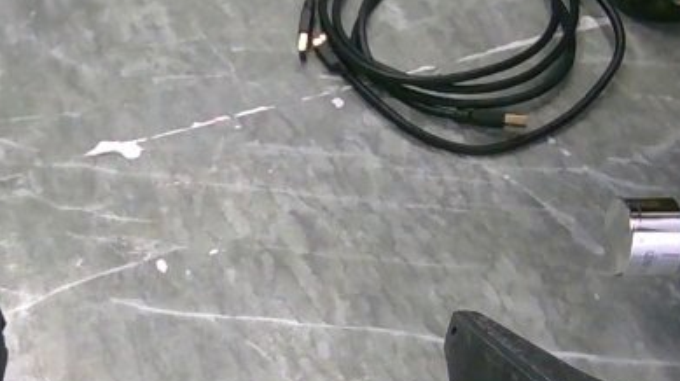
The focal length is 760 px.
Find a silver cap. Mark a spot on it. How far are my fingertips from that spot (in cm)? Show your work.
Where the fingertips would meet: at (220, 329), depth ≈ 14.9 cm
Silver cap: at (645, 221), depth ≈ 30.6 cm
Forward = object depth - fingertip depth = 30.6 - 14.9 = 15.7 cm
Right of the fingertips ≈ 16.6 cm
Down from the fingertips ≈ -2.4 cm
Distance = √(forward² + right² + down²) = √(15.7² + 16.6² + (-2.4)²) = 23.0 cm
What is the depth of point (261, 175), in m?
0.43
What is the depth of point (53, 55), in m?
0.49
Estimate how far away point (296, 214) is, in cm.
41.9
